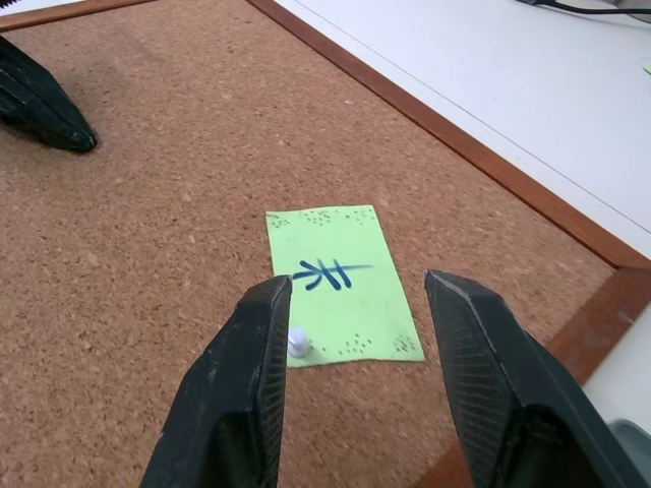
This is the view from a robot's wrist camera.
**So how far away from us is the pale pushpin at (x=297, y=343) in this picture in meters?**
0.140 metres

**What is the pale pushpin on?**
It is on the green note, near its lower-left corner.

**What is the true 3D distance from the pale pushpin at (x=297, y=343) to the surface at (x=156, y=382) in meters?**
0.051 metres

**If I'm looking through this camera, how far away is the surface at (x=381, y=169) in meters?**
0.214 metres

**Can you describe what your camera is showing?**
My two dark gripper fingers are over a wood-framed cork board that has a marked green paper pinned to it, with another dark object at the left and a white surface beyond the frame.

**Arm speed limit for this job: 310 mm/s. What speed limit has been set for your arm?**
310 mm/s

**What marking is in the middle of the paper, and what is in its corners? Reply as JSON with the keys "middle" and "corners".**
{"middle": "a dark blue line crossed by short strokes", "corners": "clusters of small dark dots"}

